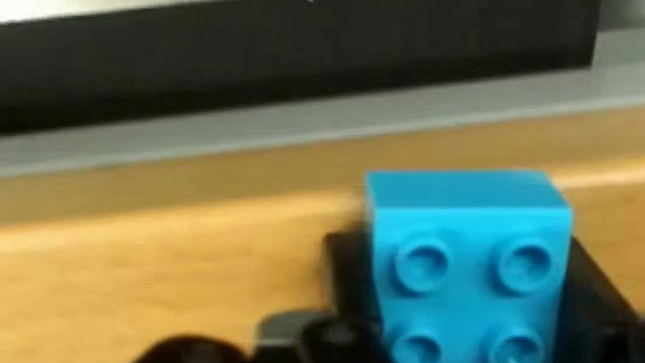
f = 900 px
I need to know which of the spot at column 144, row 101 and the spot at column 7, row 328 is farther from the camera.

the spot at column 144, row 101

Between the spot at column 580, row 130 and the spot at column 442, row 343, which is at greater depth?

the spot at column 580, row 130

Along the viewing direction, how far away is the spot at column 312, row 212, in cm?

18.4cm

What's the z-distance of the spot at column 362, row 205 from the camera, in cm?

18.0cm

